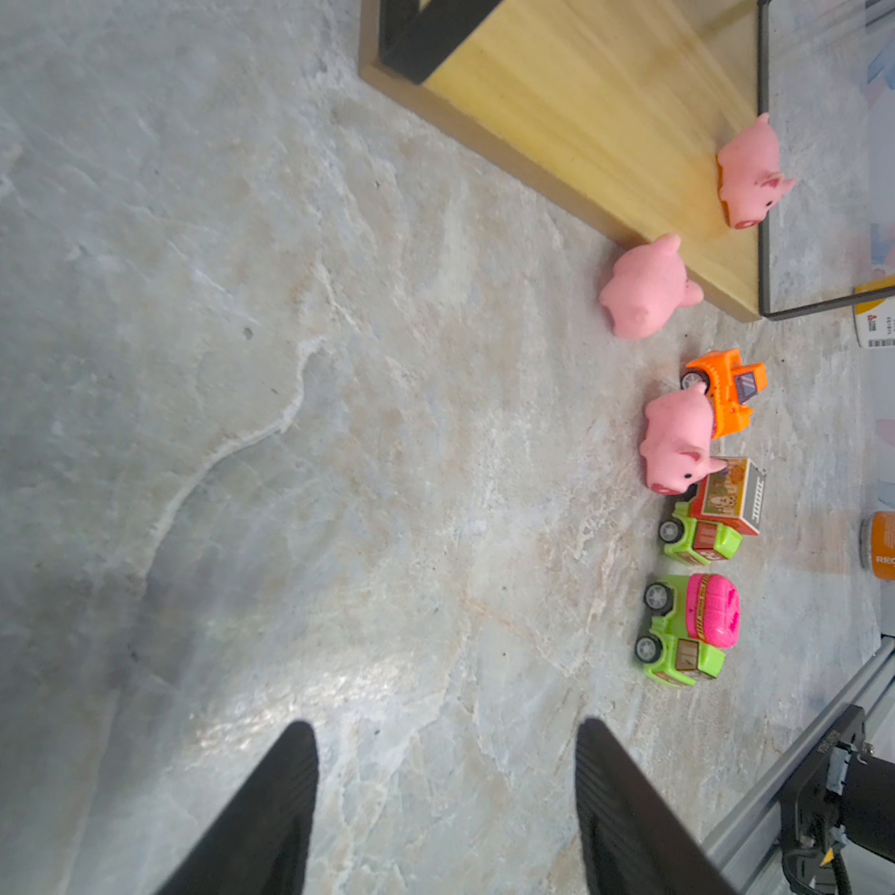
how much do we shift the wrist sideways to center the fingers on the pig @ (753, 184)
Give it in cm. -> right 16.9 centimetres
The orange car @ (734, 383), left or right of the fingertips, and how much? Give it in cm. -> right 15.3 centimetres
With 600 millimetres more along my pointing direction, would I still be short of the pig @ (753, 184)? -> no
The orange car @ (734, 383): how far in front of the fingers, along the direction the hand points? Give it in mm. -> about 188 millimetres
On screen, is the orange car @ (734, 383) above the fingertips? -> yes
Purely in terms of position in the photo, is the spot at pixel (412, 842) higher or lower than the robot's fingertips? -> lower
